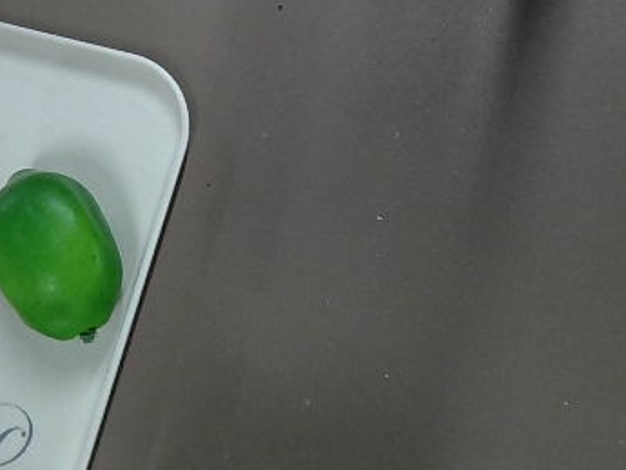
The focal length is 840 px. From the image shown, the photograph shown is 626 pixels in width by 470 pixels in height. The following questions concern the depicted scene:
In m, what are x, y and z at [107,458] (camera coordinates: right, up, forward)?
(-0.085, -0.092, 0.349)

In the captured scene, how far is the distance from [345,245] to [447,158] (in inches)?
2.22

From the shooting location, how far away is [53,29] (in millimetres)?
376

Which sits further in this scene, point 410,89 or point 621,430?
point 410,89

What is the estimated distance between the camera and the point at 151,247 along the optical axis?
1.155ft

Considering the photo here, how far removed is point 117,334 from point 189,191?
68mm

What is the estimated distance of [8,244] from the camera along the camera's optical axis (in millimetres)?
316

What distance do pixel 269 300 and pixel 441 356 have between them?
7.3cm

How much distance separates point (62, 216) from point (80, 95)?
0.075m

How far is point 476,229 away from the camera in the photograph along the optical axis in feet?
1.154

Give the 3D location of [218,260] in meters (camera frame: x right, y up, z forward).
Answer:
(-0.040, -0.011, 0.357)

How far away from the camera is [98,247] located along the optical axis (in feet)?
1.059

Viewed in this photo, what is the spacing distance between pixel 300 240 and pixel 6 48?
0.534 ft

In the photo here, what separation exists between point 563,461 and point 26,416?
21.8 centimetres

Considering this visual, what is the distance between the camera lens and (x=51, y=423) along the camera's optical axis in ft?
1.150

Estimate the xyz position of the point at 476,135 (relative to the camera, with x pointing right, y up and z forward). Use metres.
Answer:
(0.069, 0.042, 0.357)

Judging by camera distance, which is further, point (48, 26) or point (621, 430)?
point (48, 26)

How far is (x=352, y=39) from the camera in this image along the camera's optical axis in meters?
0.366

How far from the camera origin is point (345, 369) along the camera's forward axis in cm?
34.8

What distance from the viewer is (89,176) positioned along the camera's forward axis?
364 millimetres
